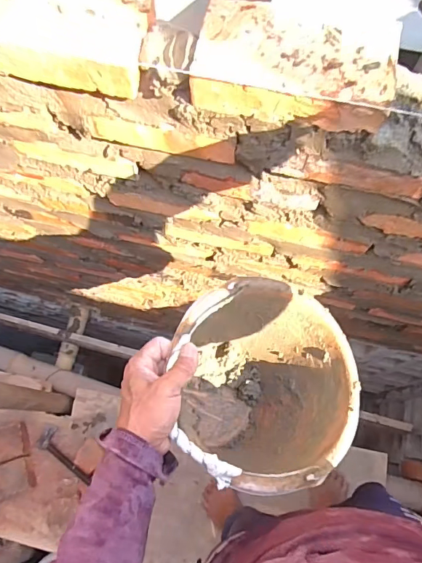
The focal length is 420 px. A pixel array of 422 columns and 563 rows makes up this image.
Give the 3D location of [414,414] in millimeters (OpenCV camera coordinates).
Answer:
(636, 421, 1328)

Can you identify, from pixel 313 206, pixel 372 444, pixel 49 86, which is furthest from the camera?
pixel 372 444

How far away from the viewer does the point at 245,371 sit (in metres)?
0.649

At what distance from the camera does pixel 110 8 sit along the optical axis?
449 mm

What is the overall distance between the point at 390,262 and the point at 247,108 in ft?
1.154

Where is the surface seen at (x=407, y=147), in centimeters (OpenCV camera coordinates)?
(20.2, -13.6, 45.5)

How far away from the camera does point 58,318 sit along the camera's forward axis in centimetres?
177.3

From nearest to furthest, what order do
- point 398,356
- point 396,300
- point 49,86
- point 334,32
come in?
1. point 334,32
2. point 49,86
3. point 396,300
4. point 398,356

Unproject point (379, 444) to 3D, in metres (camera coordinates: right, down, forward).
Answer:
(0.606, 0.589, 1.514)

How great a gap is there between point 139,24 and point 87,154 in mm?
191

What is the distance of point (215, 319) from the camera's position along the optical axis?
0.598 m

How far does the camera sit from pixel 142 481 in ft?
1.209

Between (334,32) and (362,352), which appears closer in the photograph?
(334,32)

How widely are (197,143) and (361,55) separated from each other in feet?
0.612

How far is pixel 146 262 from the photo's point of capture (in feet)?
2.944

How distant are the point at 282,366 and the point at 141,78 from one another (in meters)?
0.418

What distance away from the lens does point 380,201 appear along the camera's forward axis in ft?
1.744

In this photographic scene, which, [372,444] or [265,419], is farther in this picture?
[372,444]

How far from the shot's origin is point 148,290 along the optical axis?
1100 millimetres

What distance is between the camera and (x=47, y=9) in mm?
448

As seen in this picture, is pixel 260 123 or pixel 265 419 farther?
pixel 265 419

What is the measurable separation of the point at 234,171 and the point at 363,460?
3.317 feet

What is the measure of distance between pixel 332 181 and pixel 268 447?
1.133 feet
